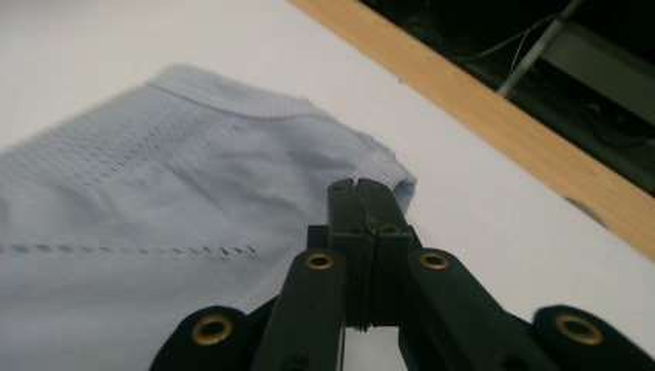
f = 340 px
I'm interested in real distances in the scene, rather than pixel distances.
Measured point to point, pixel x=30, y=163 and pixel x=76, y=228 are 4.2 centimetres apart.
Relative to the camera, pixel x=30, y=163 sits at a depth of 11.8 centimetres.
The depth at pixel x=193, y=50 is 20.7 centimetres.
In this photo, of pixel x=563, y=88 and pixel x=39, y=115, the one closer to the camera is pixel x=39, y=115.
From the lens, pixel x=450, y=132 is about 21.7 centimetres away.
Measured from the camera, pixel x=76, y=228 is 9.9 centimetres away.
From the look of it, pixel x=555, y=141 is 27.2 centimetres from the camera.
